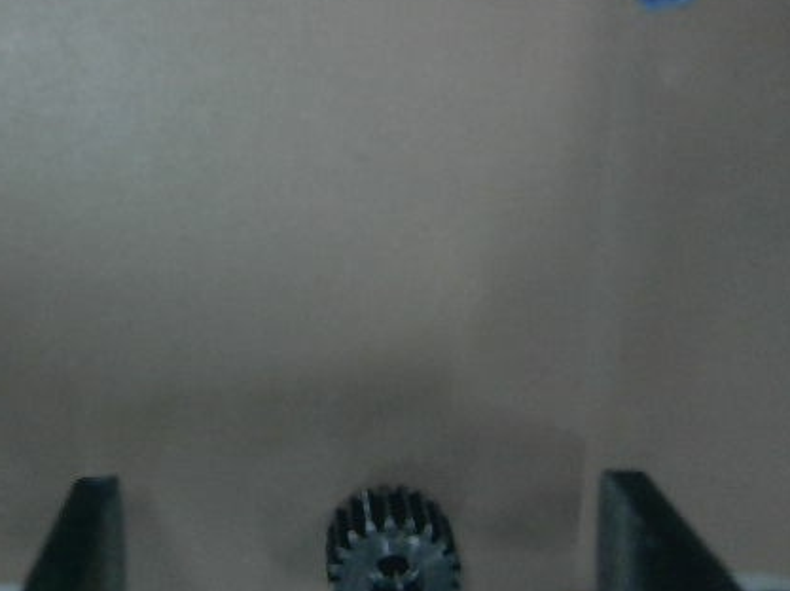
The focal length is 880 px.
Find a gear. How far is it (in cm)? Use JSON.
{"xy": [393, 563], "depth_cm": 14.8}
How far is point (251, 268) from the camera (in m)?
0.14
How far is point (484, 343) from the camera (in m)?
0.15
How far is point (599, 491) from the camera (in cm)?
15.0
